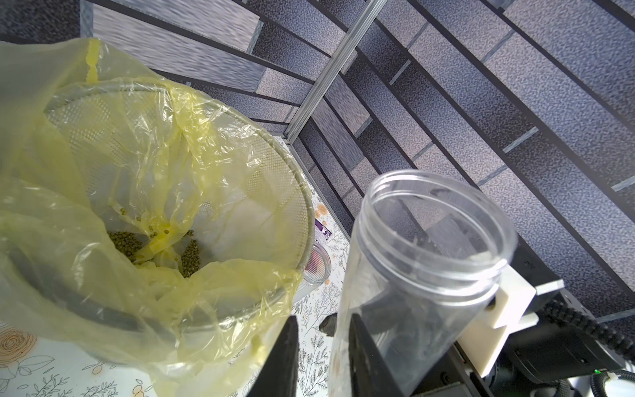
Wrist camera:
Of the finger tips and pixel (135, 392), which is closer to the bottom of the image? Pixel (135, 392) is closer to the bottom edge than the finger tips.
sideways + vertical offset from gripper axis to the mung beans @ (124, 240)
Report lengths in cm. To center the mung beans @ (124, 240) on the tool axis, the gripper moves 25.1 centimetres left and 8.6 centimetres down.
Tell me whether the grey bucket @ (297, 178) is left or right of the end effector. Left!
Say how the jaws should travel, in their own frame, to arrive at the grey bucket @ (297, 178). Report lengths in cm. Move 3.0 centimetres left, 2.2 centimetres down and 20.5 centimetres forward.
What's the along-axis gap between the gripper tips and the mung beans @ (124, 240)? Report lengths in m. The mung beans @ (124, 240): 0.168 metres.
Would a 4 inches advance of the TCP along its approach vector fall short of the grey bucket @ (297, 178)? Yes.
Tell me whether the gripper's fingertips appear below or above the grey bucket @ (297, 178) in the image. In the image, the gripper's fingertips are below the grey bucket @ (297, 178).
